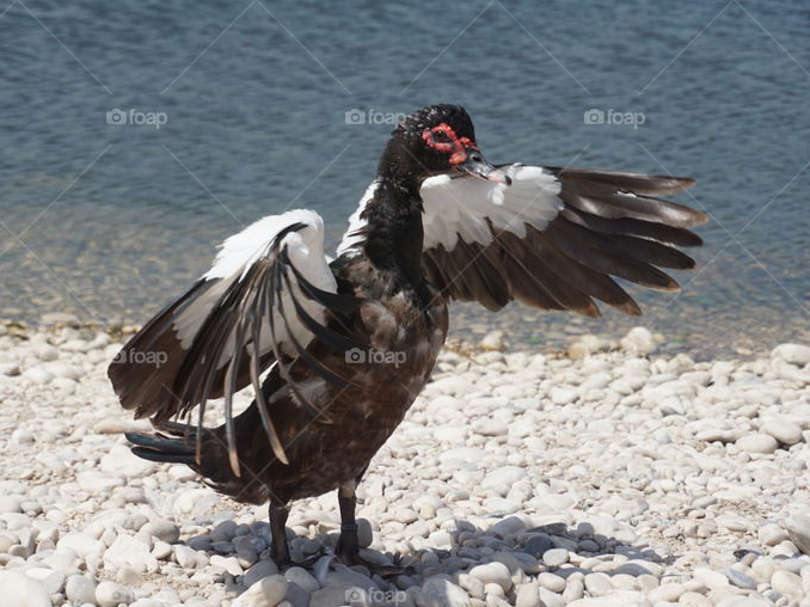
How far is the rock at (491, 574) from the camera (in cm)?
402.7
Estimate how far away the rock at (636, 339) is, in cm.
735.2
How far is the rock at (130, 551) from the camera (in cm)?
409.0
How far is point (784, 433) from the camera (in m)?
5.594
